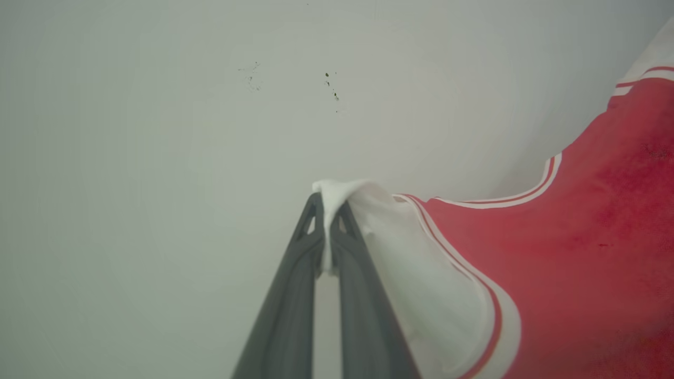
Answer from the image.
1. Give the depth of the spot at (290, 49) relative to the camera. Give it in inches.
13 in
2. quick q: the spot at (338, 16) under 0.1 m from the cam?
no
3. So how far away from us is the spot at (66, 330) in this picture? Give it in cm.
32 cm
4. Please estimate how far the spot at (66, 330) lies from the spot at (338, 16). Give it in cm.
56 cm
